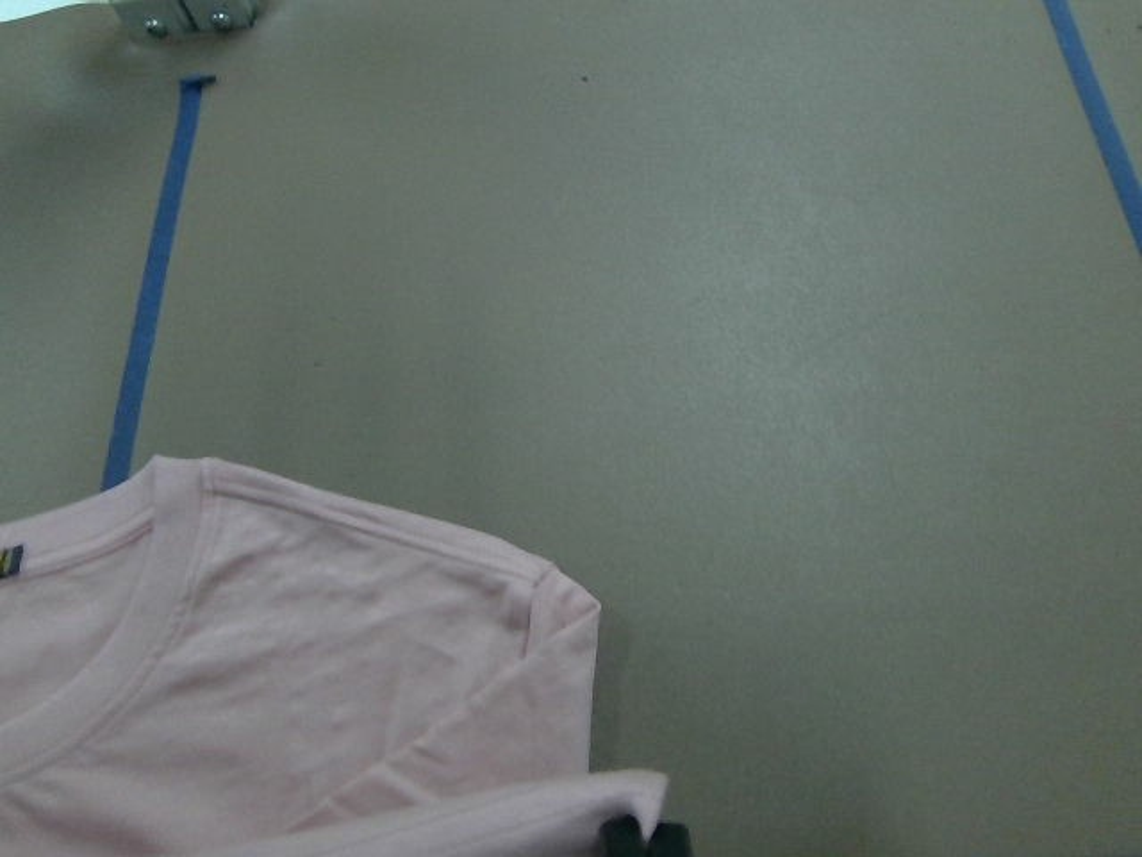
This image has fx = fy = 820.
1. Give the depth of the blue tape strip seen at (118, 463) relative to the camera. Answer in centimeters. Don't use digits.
Thirty-one centimetres.
